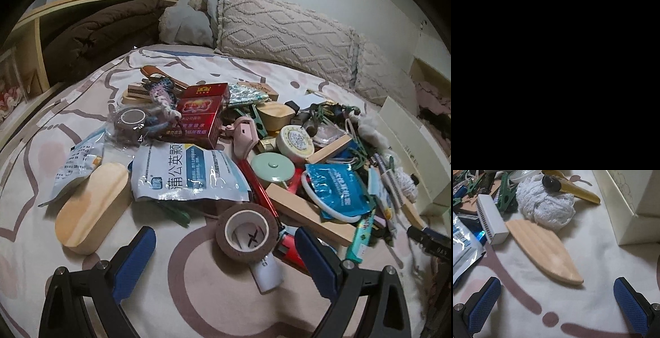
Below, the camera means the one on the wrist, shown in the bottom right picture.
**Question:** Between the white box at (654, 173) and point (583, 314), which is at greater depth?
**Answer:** Point (583, 314).

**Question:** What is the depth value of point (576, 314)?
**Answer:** 10.3 cm.

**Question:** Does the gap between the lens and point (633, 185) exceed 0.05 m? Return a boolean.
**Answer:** True

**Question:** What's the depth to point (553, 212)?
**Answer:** 11.6 cm.

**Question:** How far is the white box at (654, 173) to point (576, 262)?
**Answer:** 10.0 cm.

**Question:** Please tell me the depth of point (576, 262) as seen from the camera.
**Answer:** 12.4 cm.

